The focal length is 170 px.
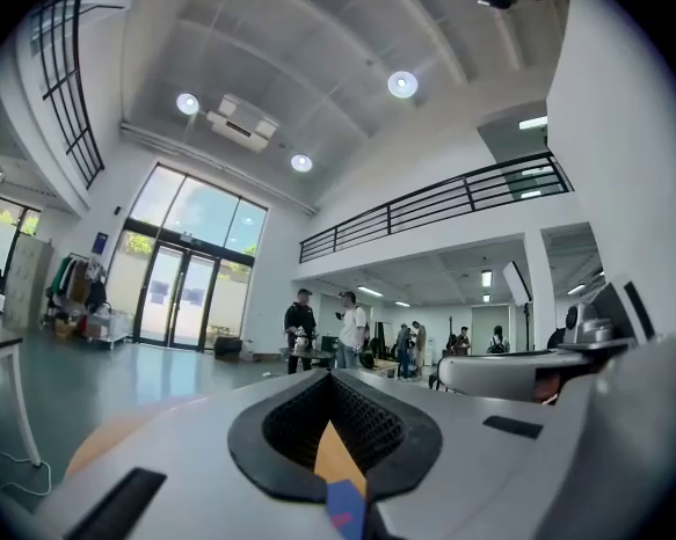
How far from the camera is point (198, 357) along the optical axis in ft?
8.397

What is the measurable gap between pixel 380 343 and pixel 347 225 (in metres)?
4.795

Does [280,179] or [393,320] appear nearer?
[280,179]

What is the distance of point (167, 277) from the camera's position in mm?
2705

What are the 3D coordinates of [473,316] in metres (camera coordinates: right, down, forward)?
(4.687, 1.517, 5.114)

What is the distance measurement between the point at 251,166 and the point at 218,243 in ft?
7.089

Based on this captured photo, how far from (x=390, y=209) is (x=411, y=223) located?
502 mm

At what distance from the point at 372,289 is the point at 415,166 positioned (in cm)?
319.5

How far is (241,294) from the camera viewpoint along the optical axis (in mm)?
3806

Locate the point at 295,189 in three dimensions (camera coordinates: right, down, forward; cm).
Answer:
(-121.4, -235.8, 480.6)

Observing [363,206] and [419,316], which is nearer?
[363,206]

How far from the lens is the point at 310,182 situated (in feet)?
16.765

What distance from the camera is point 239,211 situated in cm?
404.1

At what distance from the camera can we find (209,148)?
3129 mm

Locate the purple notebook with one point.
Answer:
(347, 515)

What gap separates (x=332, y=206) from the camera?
4.492 m

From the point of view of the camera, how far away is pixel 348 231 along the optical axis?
12.610ft
